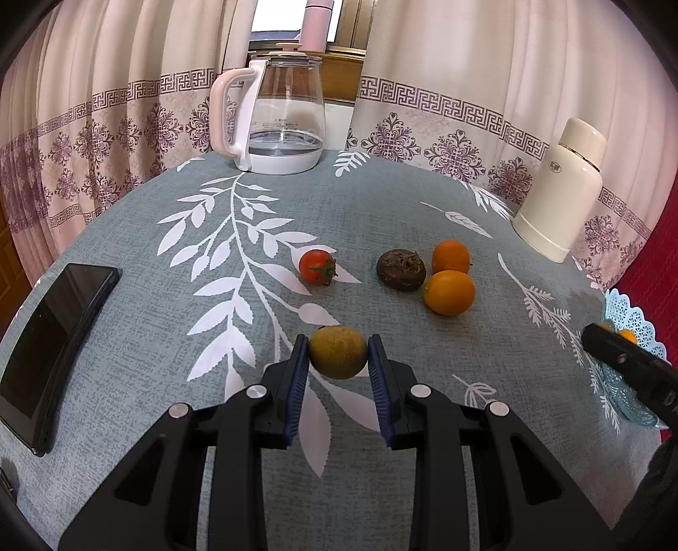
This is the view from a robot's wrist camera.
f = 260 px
<question>For my depth test, please say which of the cream thermos flask seen at <549, 221> and the dark fruit seen at <401, 268> is the farther object.</question>
<answer>the cream thermos flask</answer>
<question>i need the depth for the green-brown round fruit seen at <337, 351>
(in cm) A rough figure will do.</question>
<answer>11 cm</answer>
<question>I'm wondering how far the cream thermos flask seen at <549, 221> is from the dark fruit seen at <401, 268>. (in cm) A rough figure will do.</question>
<answer>32 cm</answer>
<question>Does the small tomato fit in 1.1 cm of space side to side?</question>
<answer>no</answer>
<question>How wide is the dark fruit seen at <401, 268>, so I know how far to open the claw? (in cm) A rough figure will do.</question>
<answer>4 cm</answer>
